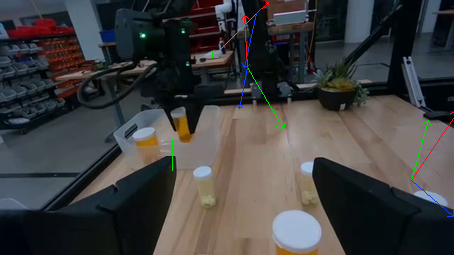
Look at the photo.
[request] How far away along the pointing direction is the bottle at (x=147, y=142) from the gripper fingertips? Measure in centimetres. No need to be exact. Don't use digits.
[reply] Thirty-two centimetres.
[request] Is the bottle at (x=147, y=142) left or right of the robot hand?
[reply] Left.
